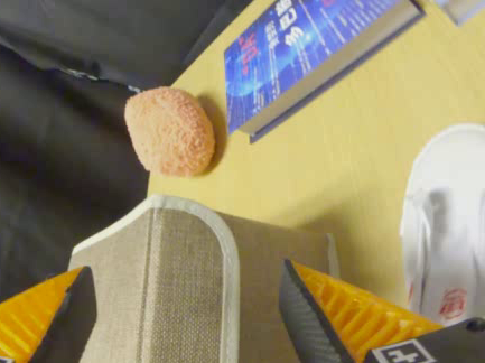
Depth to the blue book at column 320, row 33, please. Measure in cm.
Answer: Its depth is about 34.7 centimeters.
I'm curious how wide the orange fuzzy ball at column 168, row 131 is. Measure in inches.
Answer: roughly 4.6 inches
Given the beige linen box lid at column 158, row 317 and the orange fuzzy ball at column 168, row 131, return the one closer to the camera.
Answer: The beige linen box lid is closer to the camera.
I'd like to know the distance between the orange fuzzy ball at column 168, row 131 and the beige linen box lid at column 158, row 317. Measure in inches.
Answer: Estimated: 13.4 inches.
